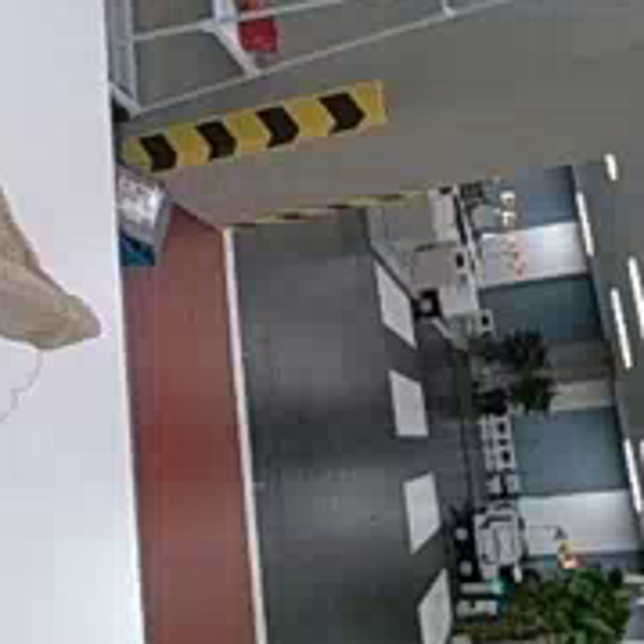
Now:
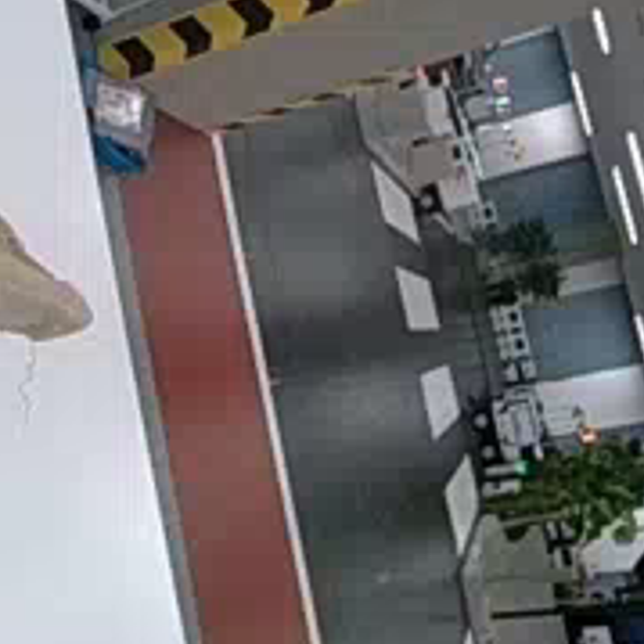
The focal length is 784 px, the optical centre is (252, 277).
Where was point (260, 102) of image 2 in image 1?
[275, 206]
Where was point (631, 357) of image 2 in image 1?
[617, 481]
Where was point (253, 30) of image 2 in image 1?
[277, 141]
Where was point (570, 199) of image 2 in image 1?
[567, 315]
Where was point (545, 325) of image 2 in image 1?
[532, 440]
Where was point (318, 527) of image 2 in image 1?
[287, 642]
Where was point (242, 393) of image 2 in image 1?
[226, 495]
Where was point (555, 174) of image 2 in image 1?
[555, 289]
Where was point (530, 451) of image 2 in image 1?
[509, 571]
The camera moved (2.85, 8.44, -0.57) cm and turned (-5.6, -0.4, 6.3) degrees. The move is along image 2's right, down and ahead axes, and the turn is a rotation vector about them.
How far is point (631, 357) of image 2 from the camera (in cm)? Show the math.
In image 1: (617, 481)
Lens distortion: small
With the camera's turn undone = (617, 481) rotated by (5.6, 0.4, -6.3) degrees = (633, 361)
Shift in y = 361 - 357 = 4 px, too small to triangulate
Depth: about 1131.7 cm
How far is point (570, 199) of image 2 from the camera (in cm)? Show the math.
In image 1: (567, 315)
Lens distortion: small
With the camera's turn undone = (567, 315) rotated by (5.6, 0.4, -6.3) degrees = (572, 203)
Shift in y = 203 - 199 = 4 px, too small to triangulate
Depth: about 1102.2 cm
